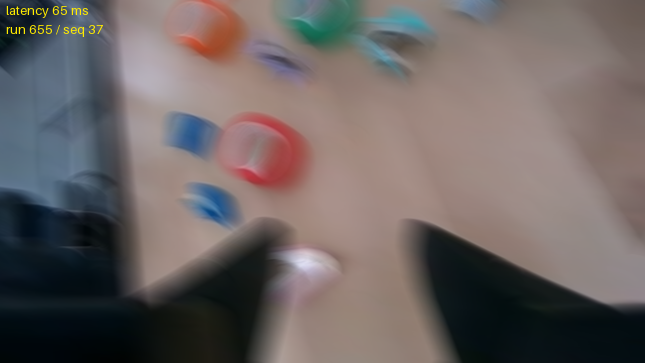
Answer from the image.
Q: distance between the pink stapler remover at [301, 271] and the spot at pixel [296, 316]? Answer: Around 0.041 meters
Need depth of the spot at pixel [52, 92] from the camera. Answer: Around 0.517 meters
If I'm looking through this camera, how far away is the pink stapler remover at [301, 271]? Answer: Around 0.259 meters
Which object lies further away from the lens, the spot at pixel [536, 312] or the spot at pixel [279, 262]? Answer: The spot at pixel [279, 262]
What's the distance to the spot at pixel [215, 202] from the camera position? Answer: Around 0.309 meters
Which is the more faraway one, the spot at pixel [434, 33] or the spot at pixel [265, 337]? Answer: The spot at pixel [434, 33]
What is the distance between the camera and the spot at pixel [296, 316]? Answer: Around 0.269 meters
